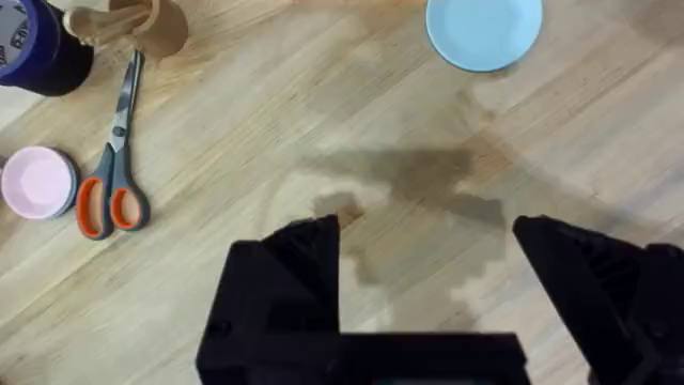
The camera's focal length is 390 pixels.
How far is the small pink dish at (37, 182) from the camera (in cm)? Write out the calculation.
Actual size ≈ 8.0 cm
Edges: (40, 145), (40, 219)
Size in pixels = 219 - 145 = 74 px
Depth = focal length * actual size / size in pixels = 390 * 8.0 / 74 = 42.2 cm
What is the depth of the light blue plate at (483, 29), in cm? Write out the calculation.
Actual size ≈ 10.6 cm
Edges: (429, 36), (537, 36)
Size in pixels = 537 - 429 = 108 px
Depth = focal length * actual size / size in pixels = 390 * 10.6 / 108 = 38.3 cm
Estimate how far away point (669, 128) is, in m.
0.386
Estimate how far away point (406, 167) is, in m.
0.407
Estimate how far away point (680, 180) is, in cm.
38.5
